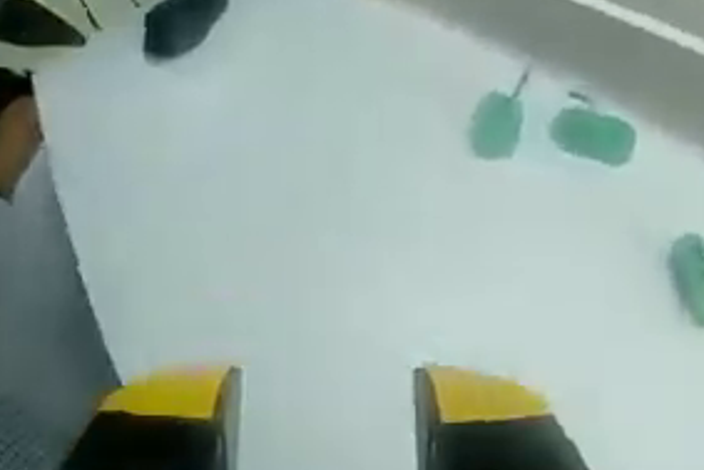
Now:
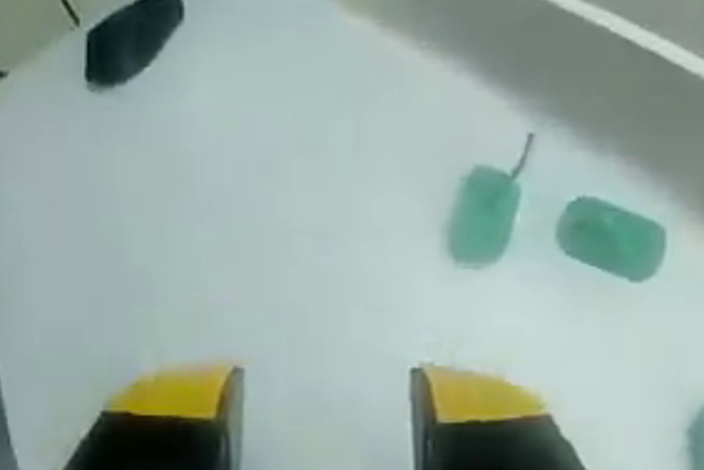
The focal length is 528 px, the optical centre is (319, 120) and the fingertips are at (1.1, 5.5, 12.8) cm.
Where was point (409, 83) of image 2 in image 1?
[430, 44]
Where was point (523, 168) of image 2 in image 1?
[522, 88]
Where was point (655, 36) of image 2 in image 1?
[636, 13]
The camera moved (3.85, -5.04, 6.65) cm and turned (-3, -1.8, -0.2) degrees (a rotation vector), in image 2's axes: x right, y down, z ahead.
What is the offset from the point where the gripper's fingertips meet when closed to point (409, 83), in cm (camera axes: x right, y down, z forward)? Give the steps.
Match in image 1: (430, 44)
Lens distortion: small
Corrected for the turn = (430, 44) rotated by (3, 1.8, 0.2) degrees = (449, 15)
Parallax in y = 15 − 83 = -68 px
Pixels from centre = 15 − 120 = -105 px
Depth = (focal length × move down − pixels from centre × move ahead) ÷ parallax = (528 × (-5.04) − (-105) × 6.65) ÷ (-68) = (-2661.12 − (-698.25)) ÷ (-68) = -1962.87 ÷ (-68) = 28.9 cm
Right of the camera = (x − centre x) × depth ÷ focal length = (409 − 319) × 28.9 ÷ 528 = 4.9 cm
Down from the camera = (y − centre y) × depth ÷ focal length = (83 − 120) × 28.9 ÷ 528 = -2.0 cm
From the fingertips = (right, down, depth) − fingertips = (4.9, -2.0, 28.9) − (1.1, 5.5, 12.8) = (3.8, -7.5, 16.1) cm
Is that point where the fingertips would close? no
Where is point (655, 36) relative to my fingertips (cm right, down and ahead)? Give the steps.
Match in image 1: (636, 13)
Lens distortion: too large to triangulate
Estimated depth ≈ 24.1 cm
Right of the camera ≈ 18.2 cm
Down from the camera ≈ -4.6 cm
From the fingertips = (right, down, depth) − fingertips = (18.2, -4.6, 24.1) − (1.1, 5.5, 12.8) = (17.1, -10.1, 11.3) cm
Is that point where the fingertips would close? no
